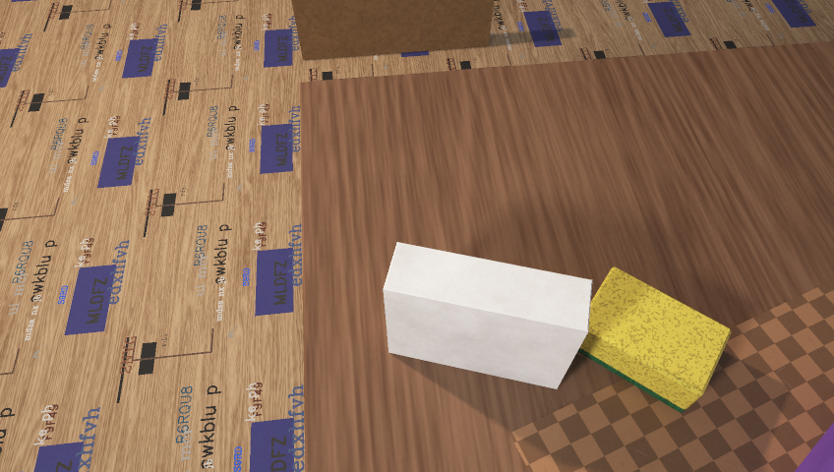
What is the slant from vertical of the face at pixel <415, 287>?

90 deg

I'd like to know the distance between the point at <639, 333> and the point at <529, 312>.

10.6 centimetres

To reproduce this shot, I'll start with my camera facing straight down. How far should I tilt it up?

34 deg

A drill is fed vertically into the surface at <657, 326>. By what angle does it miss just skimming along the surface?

90 deg

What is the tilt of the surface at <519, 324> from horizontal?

90 deg

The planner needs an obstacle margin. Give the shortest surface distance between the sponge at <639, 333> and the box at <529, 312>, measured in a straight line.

0.5 centimetres

